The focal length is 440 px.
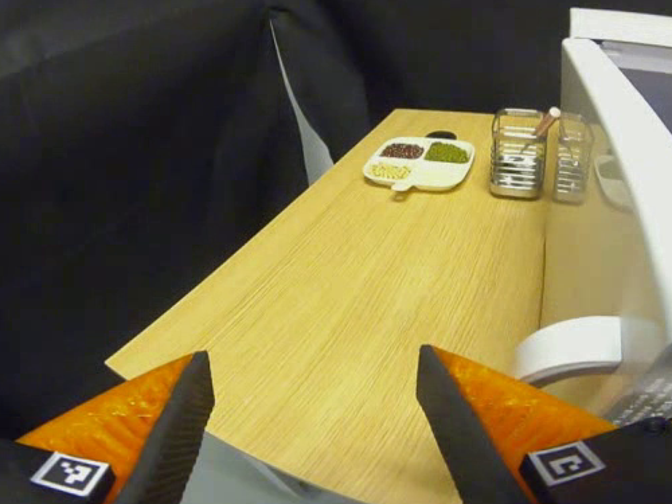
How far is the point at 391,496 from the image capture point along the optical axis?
25.8 centimetres

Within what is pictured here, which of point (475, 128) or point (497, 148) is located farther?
point (475, 128)

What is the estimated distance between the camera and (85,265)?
0.713 meters

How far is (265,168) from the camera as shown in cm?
107.6

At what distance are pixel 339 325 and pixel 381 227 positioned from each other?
0.173 metres

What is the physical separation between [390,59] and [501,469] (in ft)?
3.200

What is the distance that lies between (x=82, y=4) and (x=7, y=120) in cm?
26.7

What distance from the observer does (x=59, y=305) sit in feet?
2.266

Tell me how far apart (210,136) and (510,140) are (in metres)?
0.632

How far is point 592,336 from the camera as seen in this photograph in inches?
5.45

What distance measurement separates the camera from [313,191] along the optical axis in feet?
2.024

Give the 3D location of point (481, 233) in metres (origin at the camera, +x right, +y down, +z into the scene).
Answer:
(0.172, -0.020, 0.487)

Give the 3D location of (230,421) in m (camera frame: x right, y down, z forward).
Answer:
(-0.083, 0.164, 0.327)

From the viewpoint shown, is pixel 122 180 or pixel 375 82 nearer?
pixel 122 180

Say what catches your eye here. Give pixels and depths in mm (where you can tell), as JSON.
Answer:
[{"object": "divided seasoning dish", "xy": [421, 163], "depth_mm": 616}, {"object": "wire holder", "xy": [522, 155]}, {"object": "open door", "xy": [669, 249]}]

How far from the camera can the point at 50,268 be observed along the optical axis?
65.2 centimetres

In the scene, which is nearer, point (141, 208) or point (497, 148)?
point (497, 148)

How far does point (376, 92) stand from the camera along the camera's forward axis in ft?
3.292
